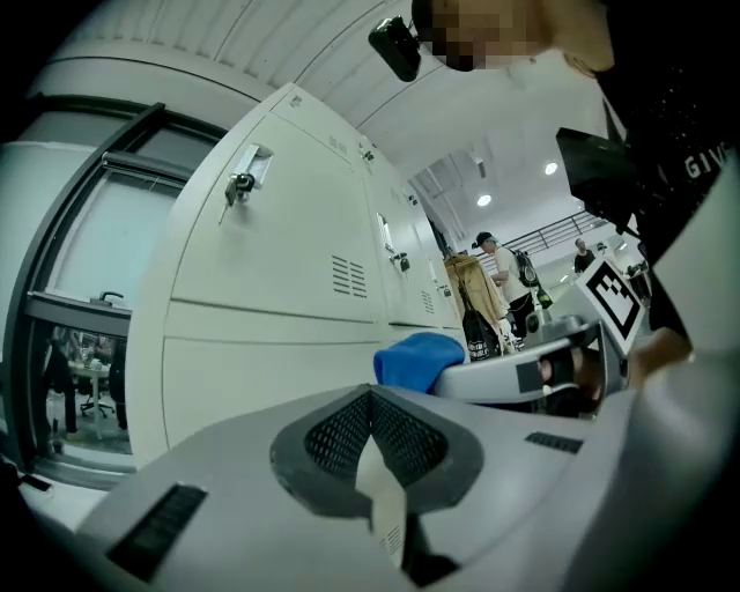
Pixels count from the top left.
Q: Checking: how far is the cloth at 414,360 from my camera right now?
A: ~12.1 cm
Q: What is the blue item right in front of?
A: The pale metal lockers
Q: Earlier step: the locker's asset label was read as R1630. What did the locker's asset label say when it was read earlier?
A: The asset label read R1630.
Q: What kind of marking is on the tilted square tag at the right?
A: A black and white blocky code pattern
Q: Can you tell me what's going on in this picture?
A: A fisheye view shows a gripper near a row of pale metal lockers, with a blue item by them, a person in black close by and other people in the background.
